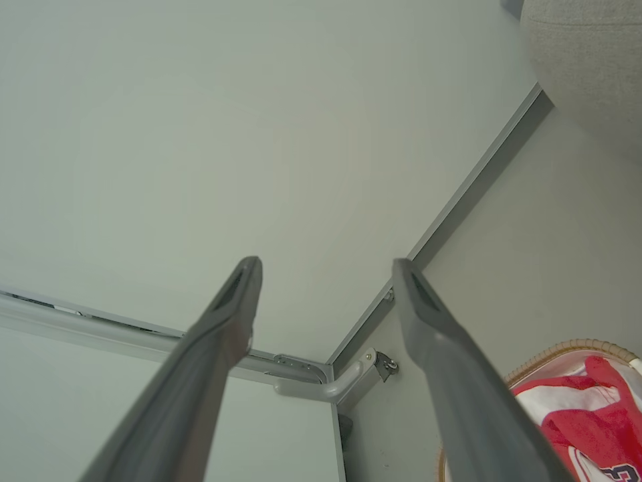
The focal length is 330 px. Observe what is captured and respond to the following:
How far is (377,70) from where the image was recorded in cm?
52.4

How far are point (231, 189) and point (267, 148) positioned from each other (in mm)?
108

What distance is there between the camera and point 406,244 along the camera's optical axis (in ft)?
2.337

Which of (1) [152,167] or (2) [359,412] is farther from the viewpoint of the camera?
(2) [359,412]

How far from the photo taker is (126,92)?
0.511 metres

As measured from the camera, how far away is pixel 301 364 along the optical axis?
0.889 m

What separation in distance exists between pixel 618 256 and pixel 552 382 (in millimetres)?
218

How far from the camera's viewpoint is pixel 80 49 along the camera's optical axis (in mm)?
472

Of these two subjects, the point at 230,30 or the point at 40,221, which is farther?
the point at 40,221

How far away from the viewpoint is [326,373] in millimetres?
892

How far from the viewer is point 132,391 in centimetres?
62.1

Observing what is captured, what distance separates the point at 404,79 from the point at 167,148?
1.380 ft

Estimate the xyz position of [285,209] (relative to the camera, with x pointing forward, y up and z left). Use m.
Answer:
(0.648, 0.062, 0.069)

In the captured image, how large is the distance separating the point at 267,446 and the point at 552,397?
0.554 meters

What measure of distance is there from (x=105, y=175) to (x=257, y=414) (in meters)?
0.567

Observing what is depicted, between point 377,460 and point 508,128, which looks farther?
point 377,460

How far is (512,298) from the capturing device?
54.0 centimetres

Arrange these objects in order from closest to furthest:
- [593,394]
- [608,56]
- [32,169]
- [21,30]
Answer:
1. [608,56]
2. [593,394]
3. [21,30]
4. [32,169]

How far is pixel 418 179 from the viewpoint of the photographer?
63.0cm

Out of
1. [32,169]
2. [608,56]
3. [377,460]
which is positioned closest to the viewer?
[608,56]

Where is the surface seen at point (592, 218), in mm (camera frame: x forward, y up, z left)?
(463, 32, -389)

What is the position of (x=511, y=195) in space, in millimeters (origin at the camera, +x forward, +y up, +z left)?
(609, 84, -355)

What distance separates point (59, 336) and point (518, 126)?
1.003 meters
